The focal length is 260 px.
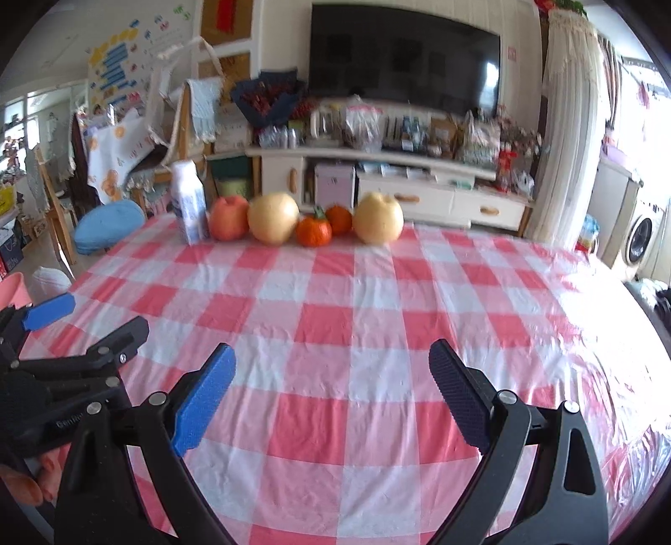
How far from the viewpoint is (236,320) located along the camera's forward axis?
0.850ft

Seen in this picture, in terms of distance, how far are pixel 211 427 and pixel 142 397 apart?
79 millimetres

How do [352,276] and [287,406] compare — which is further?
[352,276]

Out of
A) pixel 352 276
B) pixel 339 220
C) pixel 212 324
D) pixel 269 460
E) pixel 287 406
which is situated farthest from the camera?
pixel 339 220

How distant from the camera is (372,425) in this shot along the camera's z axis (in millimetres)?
172

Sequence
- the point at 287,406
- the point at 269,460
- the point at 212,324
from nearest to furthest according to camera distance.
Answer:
the point at 269,460 < the point at 287,406 < the point at 212,324

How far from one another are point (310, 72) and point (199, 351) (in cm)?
162.2

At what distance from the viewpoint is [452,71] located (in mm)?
1092

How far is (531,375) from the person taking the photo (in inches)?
7.62

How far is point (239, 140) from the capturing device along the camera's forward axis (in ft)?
4.50

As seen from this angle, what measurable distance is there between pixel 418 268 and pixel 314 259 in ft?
0.49

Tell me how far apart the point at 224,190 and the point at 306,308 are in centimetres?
148.0

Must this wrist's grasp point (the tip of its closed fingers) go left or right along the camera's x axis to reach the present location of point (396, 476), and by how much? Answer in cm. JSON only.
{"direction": "right", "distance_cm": 4.5}

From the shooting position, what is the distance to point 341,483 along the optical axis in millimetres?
133

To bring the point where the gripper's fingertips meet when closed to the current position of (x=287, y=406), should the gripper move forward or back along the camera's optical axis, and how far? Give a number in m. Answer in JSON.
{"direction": "forward", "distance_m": 0.055}

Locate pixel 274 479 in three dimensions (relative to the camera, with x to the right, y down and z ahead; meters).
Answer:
(-0.040, 0.143, 0.132)

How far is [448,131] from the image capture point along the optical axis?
4.157 feet

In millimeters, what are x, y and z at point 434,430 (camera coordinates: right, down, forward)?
(82, 124, 164)

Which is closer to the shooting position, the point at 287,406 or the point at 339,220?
the point at 287,406

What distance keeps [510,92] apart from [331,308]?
1.93 meters

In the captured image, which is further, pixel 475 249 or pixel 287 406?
pixel 475 249

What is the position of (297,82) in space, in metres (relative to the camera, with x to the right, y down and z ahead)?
(-0.207, -1.150, 1.223)

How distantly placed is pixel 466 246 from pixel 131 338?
1.563 feet

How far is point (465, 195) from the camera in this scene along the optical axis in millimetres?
1299

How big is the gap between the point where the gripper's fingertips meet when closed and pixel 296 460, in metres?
0.10

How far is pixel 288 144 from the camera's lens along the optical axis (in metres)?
1.26

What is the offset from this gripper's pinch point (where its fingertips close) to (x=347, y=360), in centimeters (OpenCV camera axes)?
(1.4, 4.3, 9.6)
